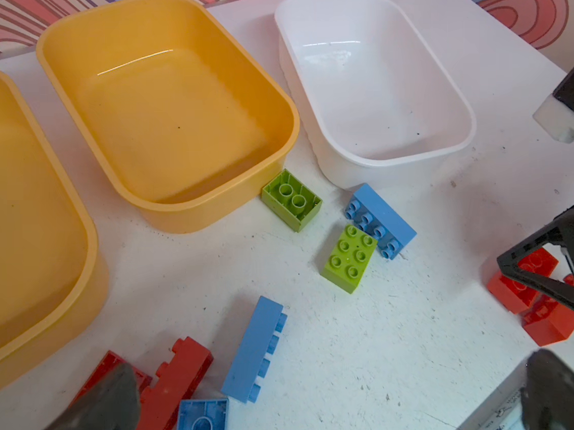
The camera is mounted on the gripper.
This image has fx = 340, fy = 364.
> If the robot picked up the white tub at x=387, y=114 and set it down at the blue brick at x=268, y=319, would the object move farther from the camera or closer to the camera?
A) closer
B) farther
A
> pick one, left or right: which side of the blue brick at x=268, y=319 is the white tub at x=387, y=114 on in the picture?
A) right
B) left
A
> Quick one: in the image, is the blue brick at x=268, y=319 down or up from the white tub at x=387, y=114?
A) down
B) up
A
